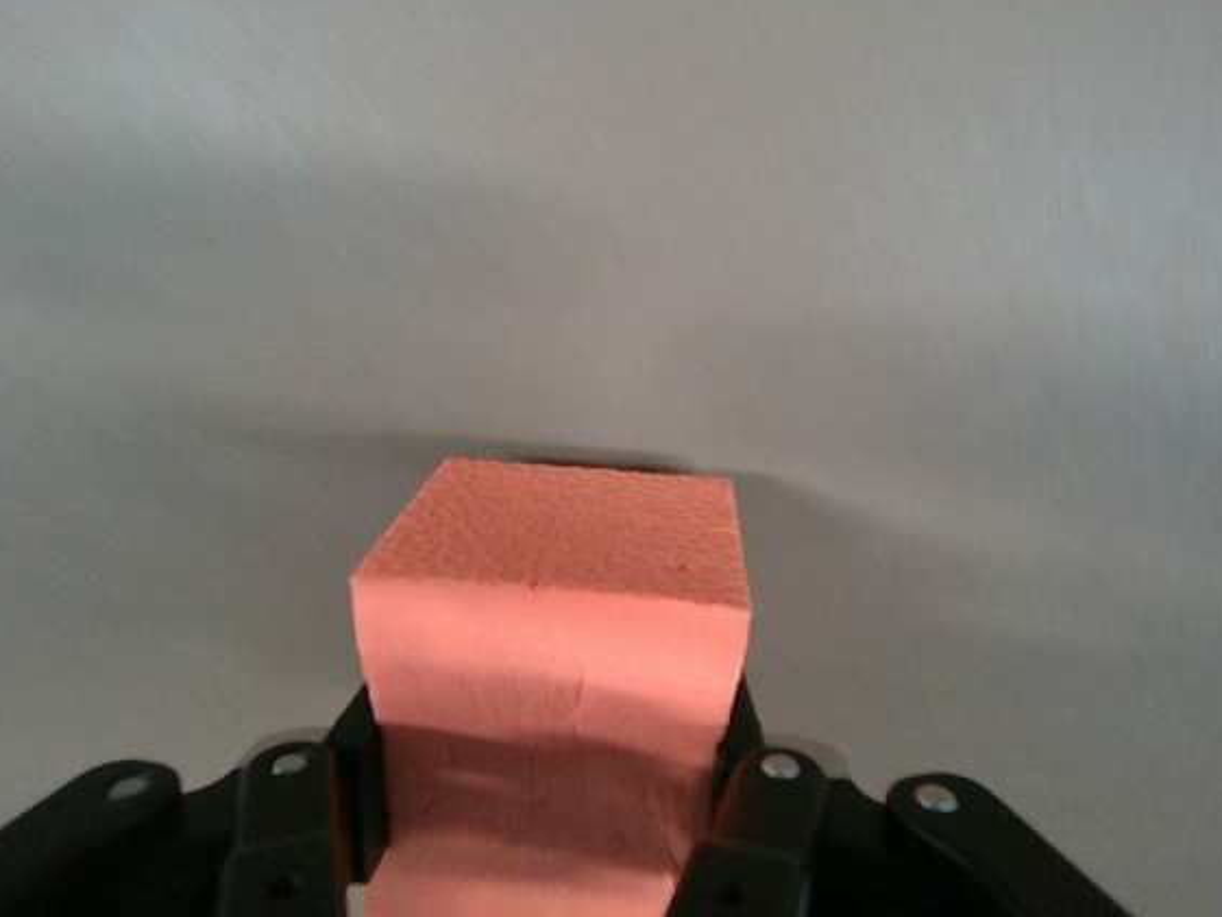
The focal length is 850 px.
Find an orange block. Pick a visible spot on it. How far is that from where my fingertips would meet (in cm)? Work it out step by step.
Where the fingertips would meet: at (561, 722), depth ≈ 16.4 cm
Orange block: at (552, 613), depth ≈ 11.9 cm
Ahead = object depth - fingertip depth = 11.9 - 16.4 = -4.5 cm
Right of the fingertips ≈ 0.2 cm
Down from the fingertips ≈ -3.3 cm
Straight-line distance = √(ahead² + right² + down²) = √((-4.5)² + 0.2² + (-3.3)²) = 5.6 cm
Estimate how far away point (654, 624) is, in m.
0.12
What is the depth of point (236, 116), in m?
0.18
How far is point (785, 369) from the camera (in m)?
0.18
